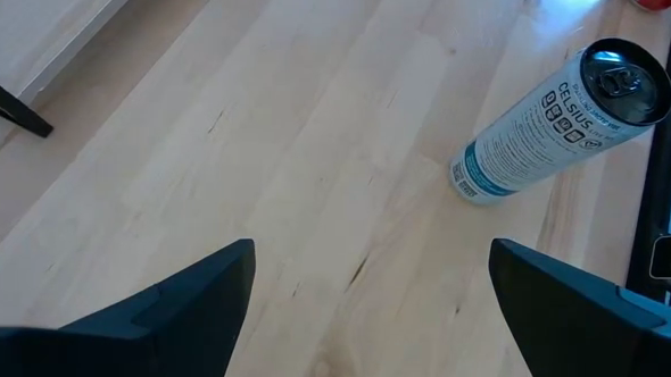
### Pick the nearer of the spot at pixel (587, 65) and the spot at pixel (254, 183).
the spot at pixel (587, 65)

### Need depth of the spot at pixel (604, 24) from the camera. (in inches)
17 inches

### Would you say the spot at pixel (566, 254) or the spot at pixel (597, 30) is farther from the camera?
the spot at pixel (597, 30)

### what's the real distance the spot at pixel (239, 103) to the spot at pixel (566, 254)
(in inches)
13 inches

### Can you tell if the spot at pixel (239, 103) is more than 8 inches away from the camera?
yes

### What's the depth of the spot at pixel (146, 32) in this frame? (in inches)
13 inches

### Distance, the spot at pixel (587, 65) to the spot at pixel (146, 32)? (in inches)
13 inches

